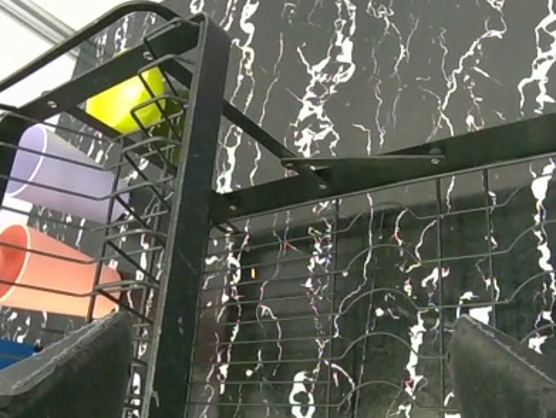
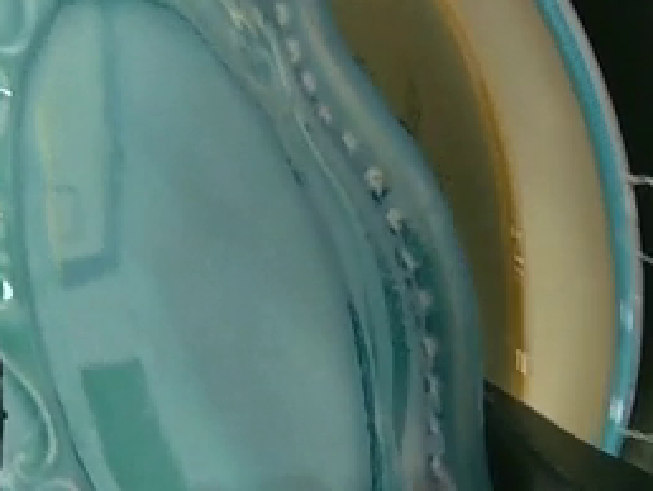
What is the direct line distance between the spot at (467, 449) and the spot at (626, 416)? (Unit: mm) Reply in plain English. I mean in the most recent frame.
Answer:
Roughly 57 mm.
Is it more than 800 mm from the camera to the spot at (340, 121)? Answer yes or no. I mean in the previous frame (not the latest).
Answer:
no
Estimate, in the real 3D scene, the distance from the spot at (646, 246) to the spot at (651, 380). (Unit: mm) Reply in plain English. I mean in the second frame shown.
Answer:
That's roughly 25 mm.
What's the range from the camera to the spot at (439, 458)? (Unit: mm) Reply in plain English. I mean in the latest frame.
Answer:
127 mm, roughly.
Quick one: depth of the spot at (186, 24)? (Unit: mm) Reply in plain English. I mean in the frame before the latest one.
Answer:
About 289 mm from the camera.
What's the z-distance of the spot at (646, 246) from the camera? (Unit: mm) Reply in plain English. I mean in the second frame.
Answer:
177 mm from the camera.
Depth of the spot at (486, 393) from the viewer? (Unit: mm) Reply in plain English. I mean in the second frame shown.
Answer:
Its depth is about 130 mm.
